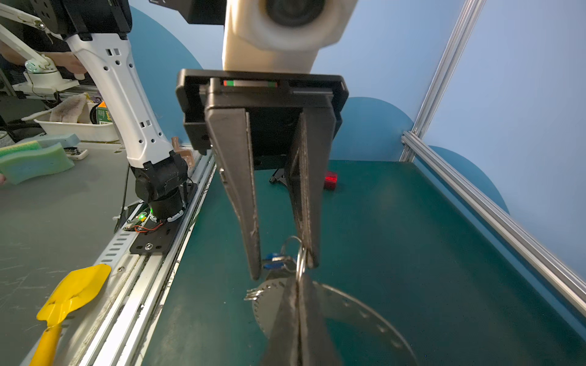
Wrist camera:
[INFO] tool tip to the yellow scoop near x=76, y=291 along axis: 142 mm
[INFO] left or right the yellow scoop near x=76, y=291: left
